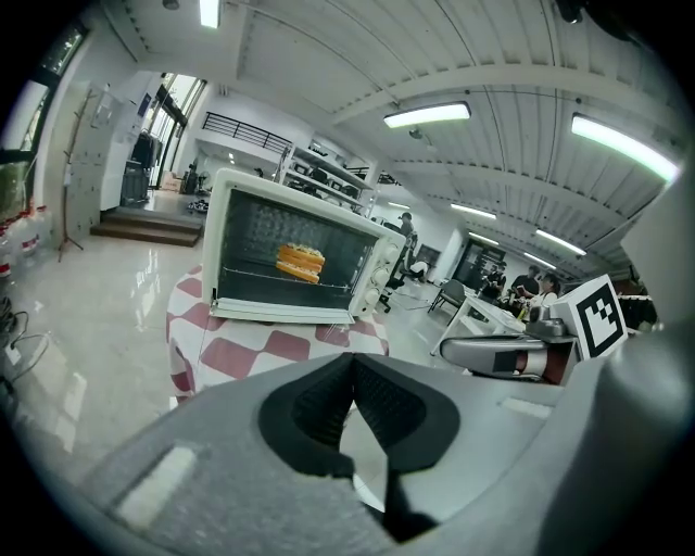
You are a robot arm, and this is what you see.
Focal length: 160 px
Q: distance between the spot at pixel <409, 383> and the spot at pixel <291, 297>?
Options: 78 centimetres | 51 centimetres | 34 centimetres | 22 centimetres
=> 34 centimetres
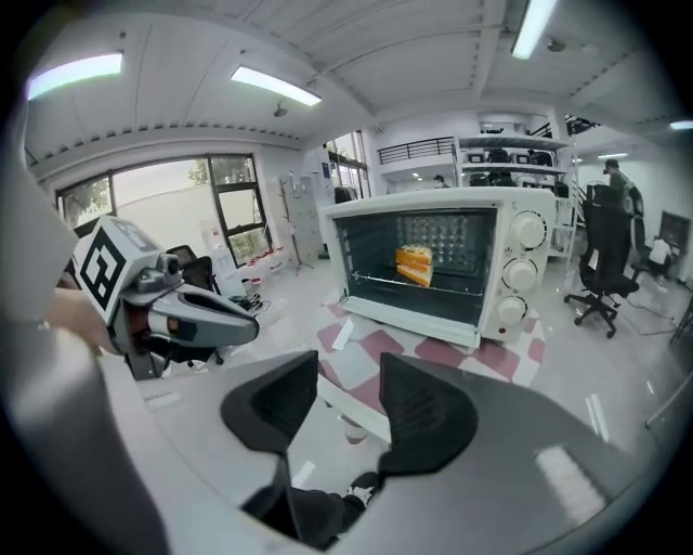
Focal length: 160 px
Q: distance between the spot at pixel <323, 157> and the spot at pixel <363, 188>?
Options: 156 centimetres | 105 centimetres
=> 156 centimetres
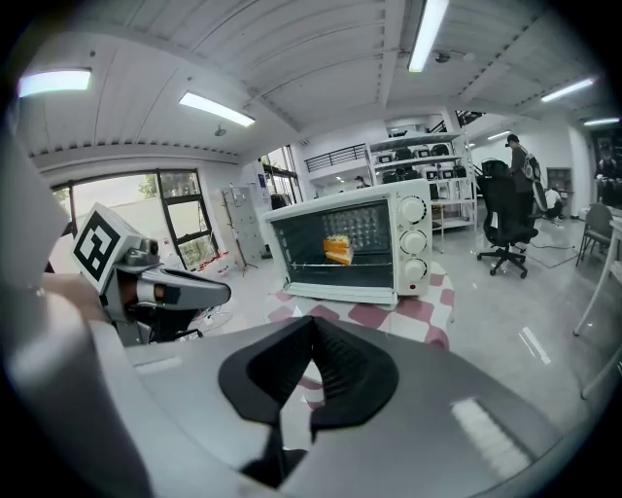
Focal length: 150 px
Q: distance between the spot at pixel <400, 168> and the spot at pixel <188, 185>?
Options: 1404 centimetres | 954 centimetres | 649 centimetres | 441 centimetres
=> 441 centimetres
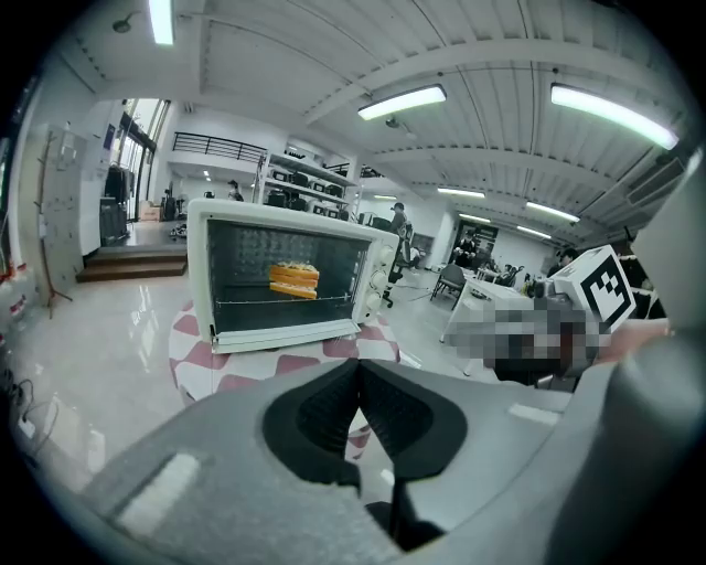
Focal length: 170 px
Q: distance between the spot at pixel <414, 384> and the spot at pixel <466, 177>?
Options: 476 centimetres | 992 centimetres | 687 centimetres | 330 centimetres
=> 476 centimetres
